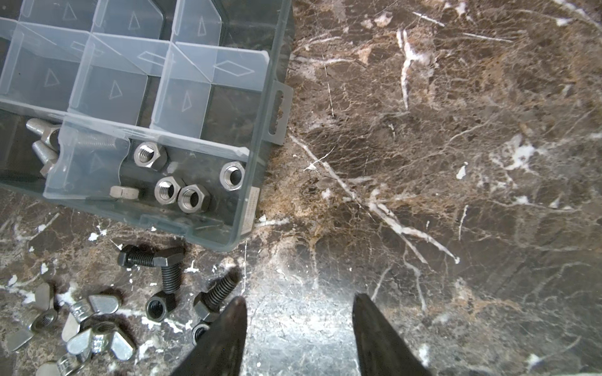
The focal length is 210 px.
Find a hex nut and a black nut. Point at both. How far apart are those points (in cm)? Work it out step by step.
Hex nut: at (149, 154), depth ≈ 20.8 cm
Black nut: at (161, 302), depth ≈ 18.6 cm
Gap across the image ≈ 12.8 cm
Depth gap = 20.8 - 18.6 = 2.2 cm
Total distance = sqrt(gap across the image^2 + depth gap^2) = sqrt(12.8^2 + 2.2^2) = 13.0 cm
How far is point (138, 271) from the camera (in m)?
0.20
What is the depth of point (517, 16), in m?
0.18
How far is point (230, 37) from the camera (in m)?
0.21
